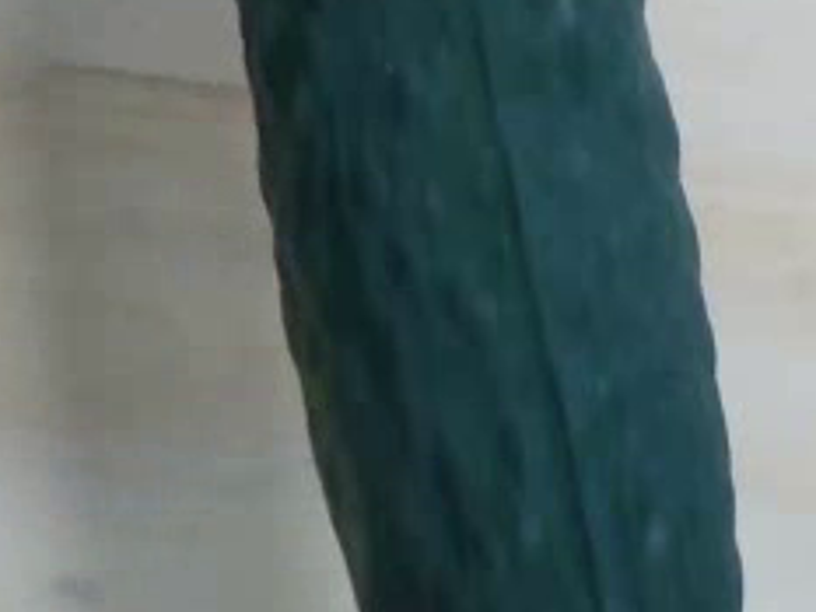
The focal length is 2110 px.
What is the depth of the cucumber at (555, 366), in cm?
17.0
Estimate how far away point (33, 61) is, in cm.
26.3
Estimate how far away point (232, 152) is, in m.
0.266
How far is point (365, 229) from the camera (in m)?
0.170
